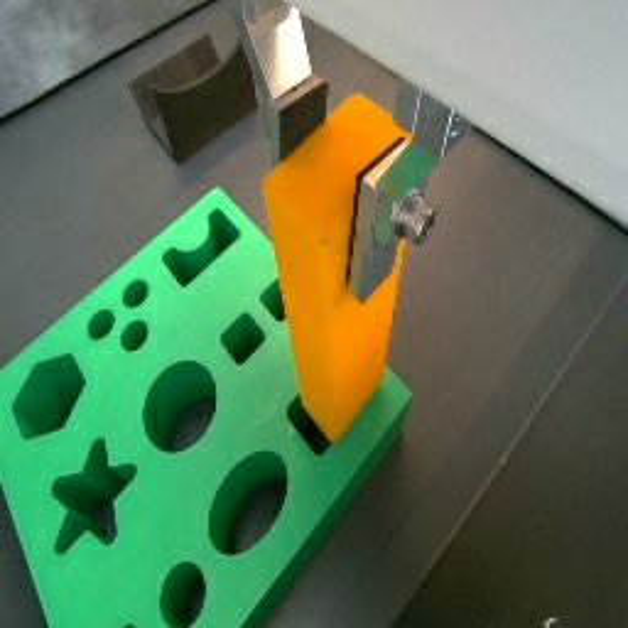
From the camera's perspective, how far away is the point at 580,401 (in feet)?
0.847

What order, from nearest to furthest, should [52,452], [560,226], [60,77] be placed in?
1. [52,452]
2. [560,226]
3. [60,77]

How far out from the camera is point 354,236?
13.0 cm

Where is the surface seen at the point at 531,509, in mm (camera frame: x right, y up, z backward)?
(128, -82, -217)

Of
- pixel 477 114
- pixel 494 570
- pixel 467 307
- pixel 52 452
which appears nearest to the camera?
pixel 477 114

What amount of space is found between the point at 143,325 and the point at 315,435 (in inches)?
5.98

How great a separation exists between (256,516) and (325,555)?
0.054 metres

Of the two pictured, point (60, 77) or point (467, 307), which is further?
point (60, 77)

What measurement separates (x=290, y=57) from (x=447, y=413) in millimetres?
247

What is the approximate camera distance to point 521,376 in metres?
0.314

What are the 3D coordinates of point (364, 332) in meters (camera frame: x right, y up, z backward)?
(0.027, -0.006, -0.183)

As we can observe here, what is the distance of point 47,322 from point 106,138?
0.213m

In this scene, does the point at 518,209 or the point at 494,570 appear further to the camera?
the point at 518,209

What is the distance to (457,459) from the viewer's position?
0.289 m

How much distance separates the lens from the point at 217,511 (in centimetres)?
24.9

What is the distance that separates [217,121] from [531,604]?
45.5 centimetres

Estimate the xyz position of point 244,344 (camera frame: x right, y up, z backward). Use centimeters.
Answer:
(-5.2, -1.7, -31.8)

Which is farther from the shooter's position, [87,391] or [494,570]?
[87,391]

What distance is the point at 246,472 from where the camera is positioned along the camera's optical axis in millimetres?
263

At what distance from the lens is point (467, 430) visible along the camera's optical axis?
29.8cm

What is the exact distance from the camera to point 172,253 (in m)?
0.338

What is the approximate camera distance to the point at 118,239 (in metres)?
0.414

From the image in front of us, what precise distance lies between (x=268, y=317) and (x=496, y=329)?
0.652 ft
